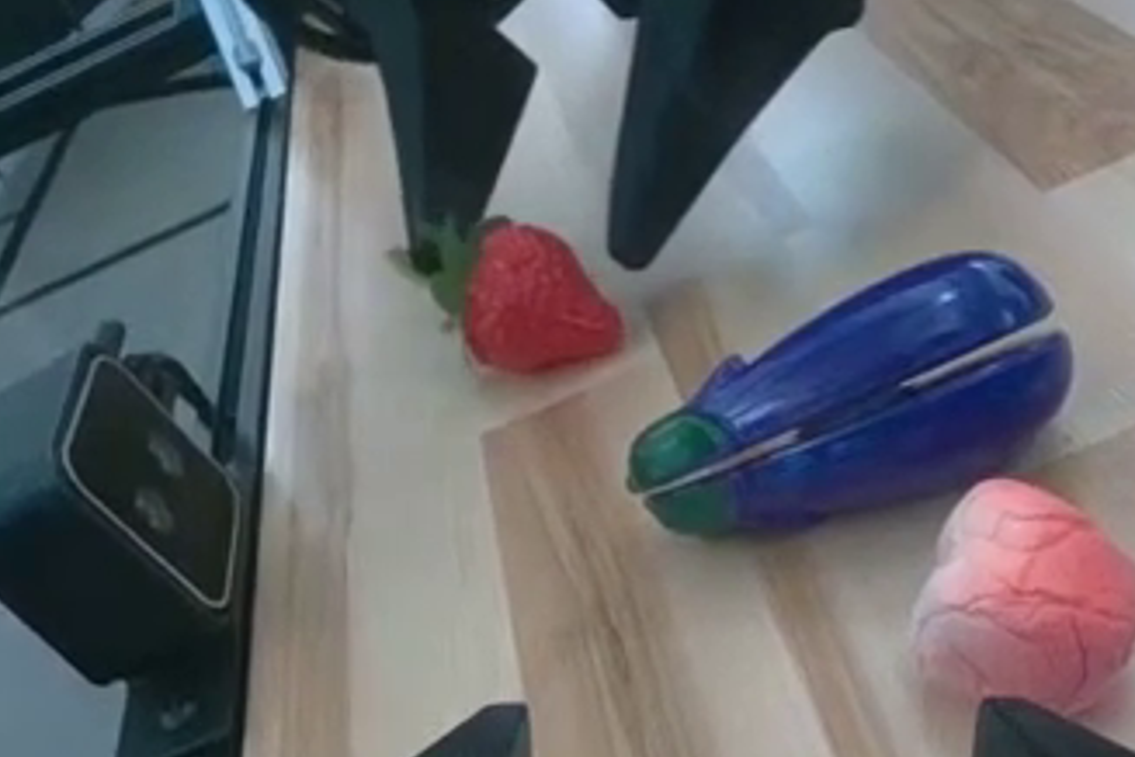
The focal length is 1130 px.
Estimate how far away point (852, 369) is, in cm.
17.5
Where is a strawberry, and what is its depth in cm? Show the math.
Position in the image: (511, 283)
Edges: (479, 228), (563, 363)
Size in pixels = √((563 - 479)² + (363 - 228)²) = 159 px
Real size ≈ 3.7 cm
Distance = focal length × real size / size in pixels = 1130 × 3.7 / 159 = 26.3 cm
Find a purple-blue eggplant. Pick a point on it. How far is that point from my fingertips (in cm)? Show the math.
Where the fingertips would meet: at (760, 740), depth ≈ 10.9 cm
Purple-blue eggplant: at (897, 401), depth ≈ 17.4 cm
Forward = object depth - fingertip depth = 17.4 - 10.9 = 6.5 cm
Right of the fingertips ≈ 2.7 cm
Down from the fingertips ≈ -4.1 cm
Distance = √(forward² + right² + down²) = √(6.5² + 2.7² + (-4.1)²) = 8.1 cm
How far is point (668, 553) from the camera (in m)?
0.20
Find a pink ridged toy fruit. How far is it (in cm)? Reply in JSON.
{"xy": [1036, 592], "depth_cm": 14.0}
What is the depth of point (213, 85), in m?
0.52
